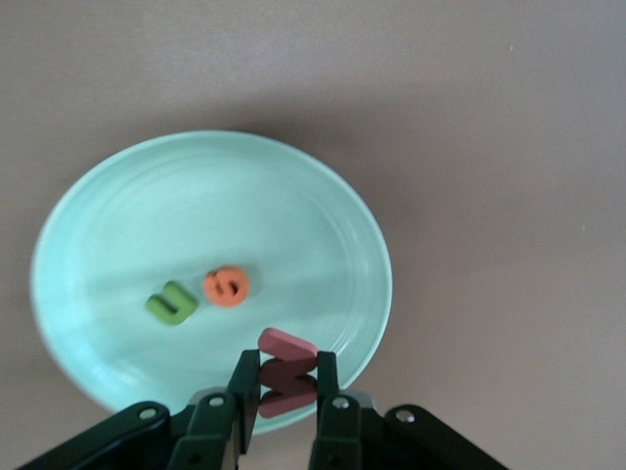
From this vantage point, how far off is pixel column 596, row 242, in inches?
around 10.3 inches

What distance is pixel column 93, row 26 from the camera at, in inches?
around 7.2 inches

Pick the farther one: pixel column 273, row 66 or pixel column 295, row 288.
pixel column 295, row 288

I want the one farther from the camera, pixel column 328, row 92 or pixel column 222, row 430.
pixel column 328, row 92

Would pixel column 91, row 147 be more than 18 inches from the camera in this shot? Yes or no?
no

Find the real distance, not the image one, between pixel column 596, row 242 and pixel column 222, row 430. Give it in inches.
around 10.9 inches

